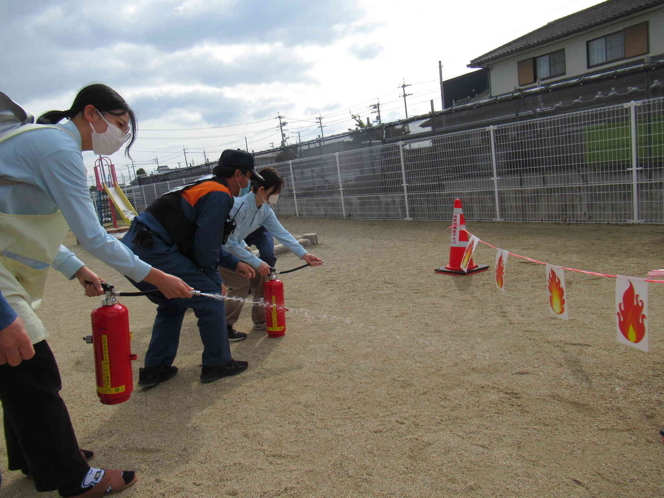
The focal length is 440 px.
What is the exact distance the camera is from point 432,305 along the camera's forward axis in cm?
468

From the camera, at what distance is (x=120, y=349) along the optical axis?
7.70 ft

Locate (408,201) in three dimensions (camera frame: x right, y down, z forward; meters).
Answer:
(1.97, -1.23, 11.23)

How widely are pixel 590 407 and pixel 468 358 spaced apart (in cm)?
91

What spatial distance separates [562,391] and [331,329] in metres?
2.09

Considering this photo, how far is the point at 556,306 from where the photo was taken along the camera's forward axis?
3537mm

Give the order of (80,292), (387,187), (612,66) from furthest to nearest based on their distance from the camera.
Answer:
(612,66), (387,187), (80,292)

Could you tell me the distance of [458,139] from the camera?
9727 mm

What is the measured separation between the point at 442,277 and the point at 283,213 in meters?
11.0

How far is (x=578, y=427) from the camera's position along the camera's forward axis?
2334 mm

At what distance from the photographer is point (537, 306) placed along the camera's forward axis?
4328 mm

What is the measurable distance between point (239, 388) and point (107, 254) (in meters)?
1.58

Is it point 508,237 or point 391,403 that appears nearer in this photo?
point 391,403

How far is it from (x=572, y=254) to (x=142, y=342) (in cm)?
578

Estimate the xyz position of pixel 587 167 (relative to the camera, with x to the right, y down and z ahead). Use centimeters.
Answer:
(461, -147, 787)

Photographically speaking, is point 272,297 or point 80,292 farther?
point 80,292

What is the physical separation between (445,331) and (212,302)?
2044 millimetres

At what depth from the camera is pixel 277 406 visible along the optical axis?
9.34 feet

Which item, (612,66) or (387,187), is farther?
(612,66)

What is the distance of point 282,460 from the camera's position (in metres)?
2.27

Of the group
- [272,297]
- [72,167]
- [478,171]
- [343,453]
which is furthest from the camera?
[478,171]

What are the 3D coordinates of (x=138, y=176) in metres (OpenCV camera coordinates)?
(-13.99, -5.27, 31.58)

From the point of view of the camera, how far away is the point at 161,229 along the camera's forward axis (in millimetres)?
3035
